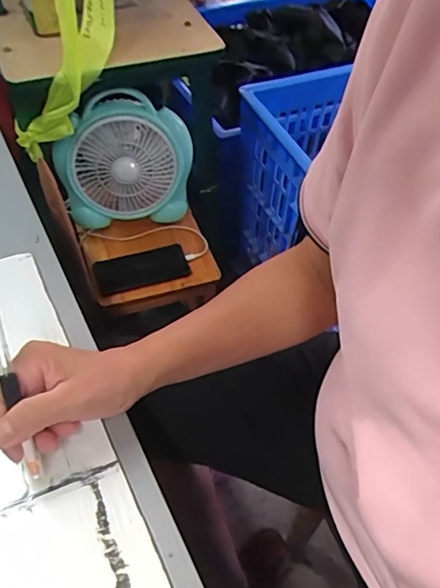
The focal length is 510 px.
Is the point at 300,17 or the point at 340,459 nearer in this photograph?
the point at 340,459

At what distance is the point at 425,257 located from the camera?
9.83 inches

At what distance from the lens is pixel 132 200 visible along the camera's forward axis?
3.121 feet

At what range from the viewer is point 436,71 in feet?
0.76

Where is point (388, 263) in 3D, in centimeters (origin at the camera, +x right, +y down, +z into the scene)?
(8.9, -1.6, 27.2)

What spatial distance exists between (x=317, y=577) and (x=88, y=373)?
2.831 ft

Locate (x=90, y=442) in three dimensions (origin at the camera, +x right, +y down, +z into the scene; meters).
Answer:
(-0.099, 0.113, 0.387)

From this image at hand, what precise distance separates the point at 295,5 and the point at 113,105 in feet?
2.83

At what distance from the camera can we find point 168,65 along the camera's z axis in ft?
2.71

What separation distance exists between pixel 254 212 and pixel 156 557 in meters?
0.92

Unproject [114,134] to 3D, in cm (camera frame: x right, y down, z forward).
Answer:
(-18.5, -28.0, 90.1)

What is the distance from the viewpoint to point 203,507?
656 mm

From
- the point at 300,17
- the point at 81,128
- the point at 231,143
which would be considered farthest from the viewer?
the point at 300,17

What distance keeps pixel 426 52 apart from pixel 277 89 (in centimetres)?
85.5

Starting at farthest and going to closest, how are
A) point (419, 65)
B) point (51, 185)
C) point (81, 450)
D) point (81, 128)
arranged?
point (81, 128)
point (51, 185)
point (81, 450)
point (419, 65)

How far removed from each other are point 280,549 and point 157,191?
0.74m

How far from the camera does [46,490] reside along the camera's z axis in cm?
36.9

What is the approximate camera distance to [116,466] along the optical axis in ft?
1.25

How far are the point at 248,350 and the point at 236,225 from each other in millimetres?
777

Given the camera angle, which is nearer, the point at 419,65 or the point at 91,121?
the point at 419,65

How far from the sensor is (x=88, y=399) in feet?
1.14

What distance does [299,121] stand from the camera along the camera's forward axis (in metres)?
1.12

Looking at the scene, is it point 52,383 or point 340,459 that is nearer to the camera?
point 52,383
